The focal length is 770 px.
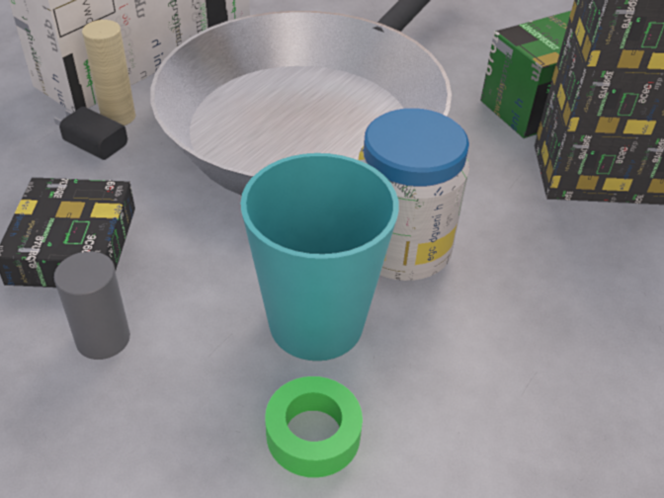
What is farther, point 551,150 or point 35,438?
point 551,150

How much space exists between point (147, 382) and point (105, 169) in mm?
214

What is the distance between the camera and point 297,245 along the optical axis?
0.495m

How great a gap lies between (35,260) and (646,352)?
397 mm

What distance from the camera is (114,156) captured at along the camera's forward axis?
2.029 ft

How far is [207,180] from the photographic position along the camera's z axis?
601mm

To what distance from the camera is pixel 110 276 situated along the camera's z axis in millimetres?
442

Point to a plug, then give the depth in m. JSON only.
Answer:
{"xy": [93, 132], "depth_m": 0.604}

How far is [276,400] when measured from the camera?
1.437 feet

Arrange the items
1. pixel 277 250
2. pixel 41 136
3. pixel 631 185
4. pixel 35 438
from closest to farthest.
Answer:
pixel 277 250 → pixel 35 438 → pixel 631 185 → pixel 41 136

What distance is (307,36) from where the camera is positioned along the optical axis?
2.319 feet

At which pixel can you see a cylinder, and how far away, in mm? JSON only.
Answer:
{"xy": [109, 70], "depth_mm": 607}

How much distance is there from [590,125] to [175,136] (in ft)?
0.986

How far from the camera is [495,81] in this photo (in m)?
0.659

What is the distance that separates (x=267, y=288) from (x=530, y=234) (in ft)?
0.734

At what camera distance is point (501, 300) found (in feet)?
1.716

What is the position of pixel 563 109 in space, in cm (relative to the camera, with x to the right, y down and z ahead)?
(16.6, -10.0, 56.3)

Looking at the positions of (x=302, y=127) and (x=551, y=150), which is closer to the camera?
(x=551, y=150)

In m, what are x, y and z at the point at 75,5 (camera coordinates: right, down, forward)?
(-0.204, -0.193, 0.603)

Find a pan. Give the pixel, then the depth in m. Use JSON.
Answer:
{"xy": [290, 87], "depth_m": 0.688}
